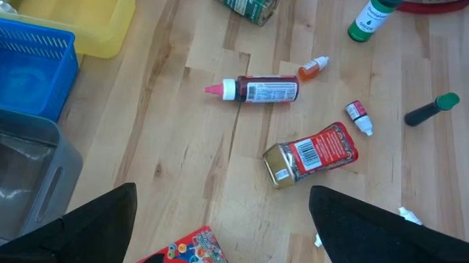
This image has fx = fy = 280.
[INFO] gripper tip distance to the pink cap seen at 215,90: 0.263 m
